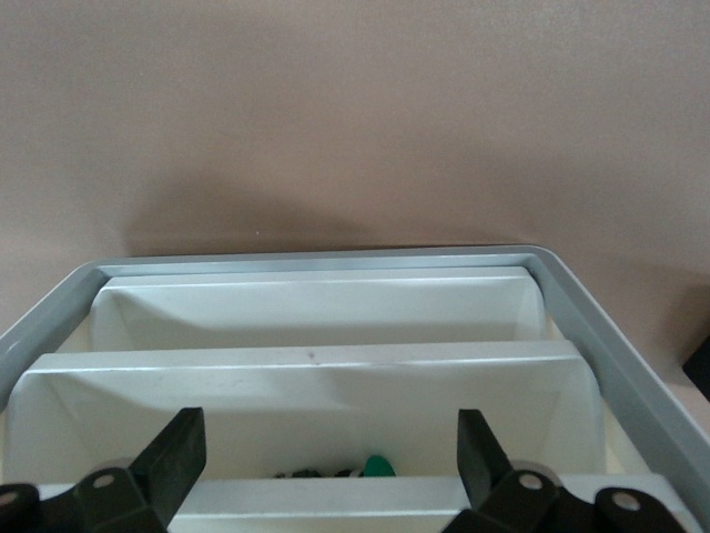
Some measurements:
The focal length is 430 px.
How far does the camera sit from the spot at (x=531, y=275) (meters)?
Approximately 0.250 m.
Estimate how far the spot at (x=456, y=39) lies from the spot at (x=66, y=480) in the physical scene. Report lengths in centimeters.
Approximately 28.3 cm.
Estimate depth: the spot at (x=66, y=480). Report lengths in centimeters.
Approximately 20.5 cm.
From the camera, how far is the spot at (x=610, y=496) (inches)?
Approximately 3.9 in.
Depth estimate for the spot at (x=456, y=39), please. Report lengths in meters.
Approximately 0.204 m.
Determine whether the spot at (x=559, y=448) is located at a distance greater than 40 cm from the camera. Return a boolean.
False
